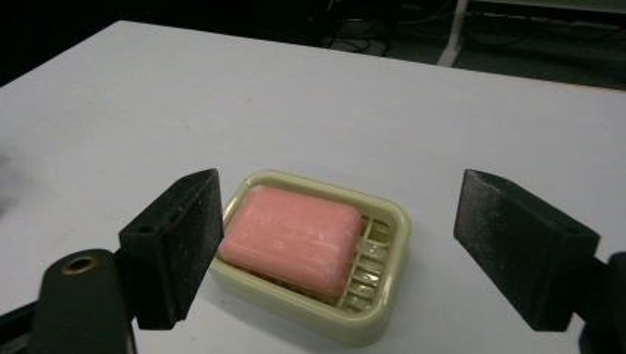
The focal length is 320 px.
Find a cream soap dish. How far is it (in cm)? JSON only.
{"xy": [384, 221], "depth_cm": 21.0}
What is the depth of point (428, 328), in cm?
18.7
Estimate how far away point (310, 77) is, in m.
0.370
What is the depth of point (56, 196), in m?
0.296
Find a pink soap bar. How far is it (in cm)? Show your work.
Position in the image: (293, 238)
Opposite edges: (234, 216), (351, 255)
Span in pixels = sqrt((351 - 234)**2 + (255 - 216)**2) = 123 px
Real span ~ 7.6 cm
Distance from the camera = focal length * real span / span in pixels = 320 * 7.6 / 123 = 19.8 cm
